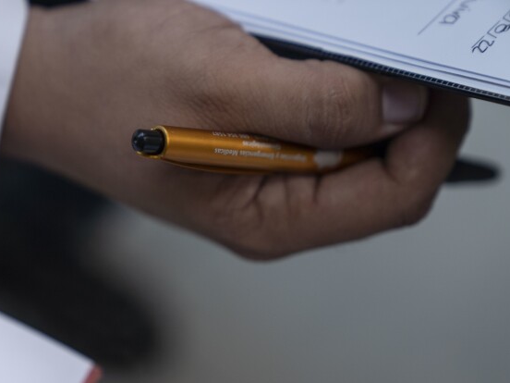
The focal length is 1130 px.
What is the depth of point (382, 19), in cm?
42.3
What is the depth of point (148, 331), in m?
0.499
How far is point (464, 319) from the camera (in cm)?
50.7
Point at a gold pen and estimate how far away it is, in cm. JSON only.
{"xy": [267, 154], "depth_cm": 42.6}
